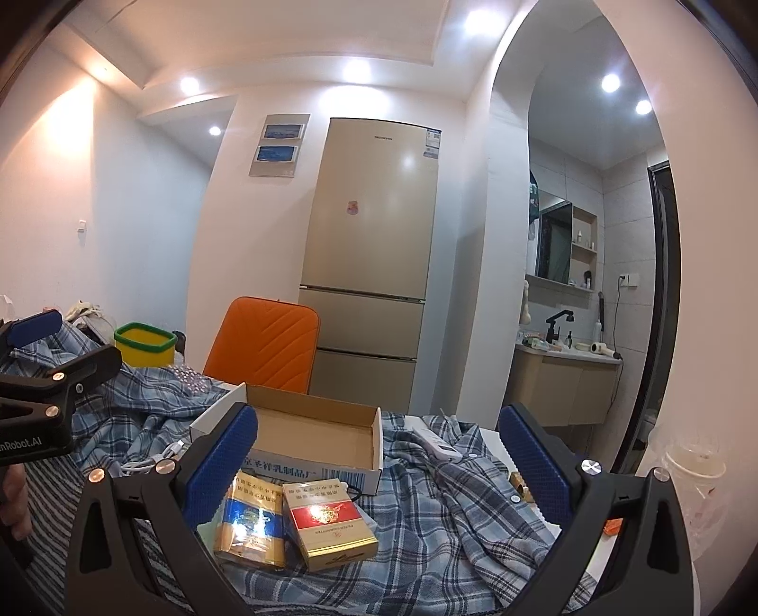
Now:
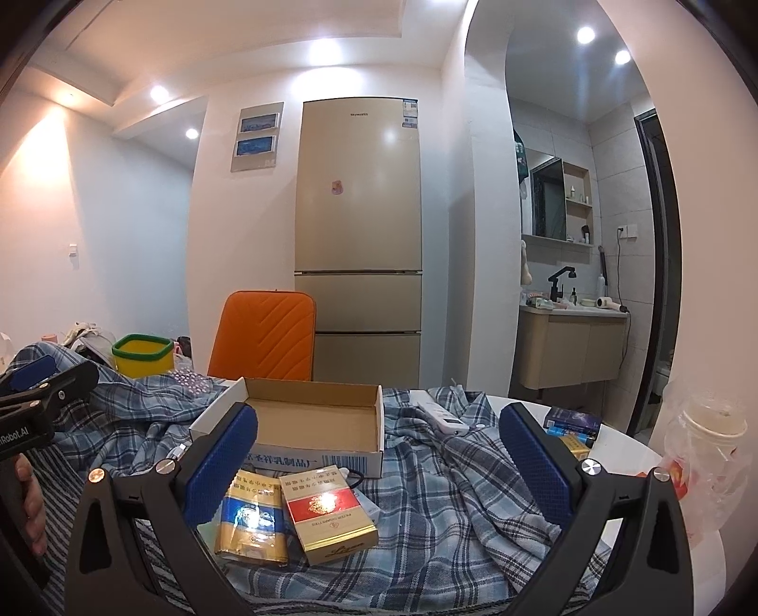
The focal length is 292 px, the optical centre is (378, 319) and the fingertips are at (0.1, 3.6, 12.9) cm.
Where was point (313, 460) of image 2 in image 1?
[312, 472]
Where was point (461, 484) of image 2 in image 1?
[452, 507]
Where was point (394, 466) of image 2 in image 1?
[389, 485]
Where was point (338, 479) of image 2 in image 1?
[340, 492]
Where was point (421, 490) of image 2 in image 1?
[415, 510]
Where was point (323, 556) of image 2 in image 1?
[324, 563]
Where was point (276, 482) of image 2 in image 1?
[278, 489]
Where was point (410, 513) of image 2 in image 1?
[404, 530]
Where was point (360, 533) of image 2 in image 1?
[362, 544]
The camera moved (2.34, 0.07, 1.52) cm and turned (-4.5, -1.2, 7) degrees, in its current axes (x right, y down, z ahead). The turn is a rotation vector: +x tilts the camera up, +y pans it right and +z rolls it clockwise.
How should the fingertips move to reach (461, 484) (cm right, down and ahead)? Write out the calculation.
In image 1: (452, 507)
Lens distortion: too large to triangulate
Estimated depth ≈ 26.2 cm
Right of the camera ≈ 8.7 cm
Down from the camera ≈ 17.2 cm
Offset = (right, down, depth) − fingertips = (8.7, 17.2, 26.2) − (0.1, 3.6, 12.9) = (8.6, 13.6, 13.3) cm
Would closing now pinch that exact spot? no
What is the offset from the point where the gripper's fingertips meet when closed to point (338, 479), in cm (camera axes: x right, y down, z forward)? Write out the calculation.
In image 1: (340, 492)
Lens distortion: too large to triangulate
Estimated depth ≈ 22.2 cm
Right of the camera ≈ -3.5 cm
Down from the camera ≈ 13.7 cm
Offset = (right, down, depth) − fingertips = (-3.5, 13.7, 22.2) − (0.1, 3.6, 12.9) = (-3.6, 10.1, 9.3) cm
Would closing now pinch that exact spot? no
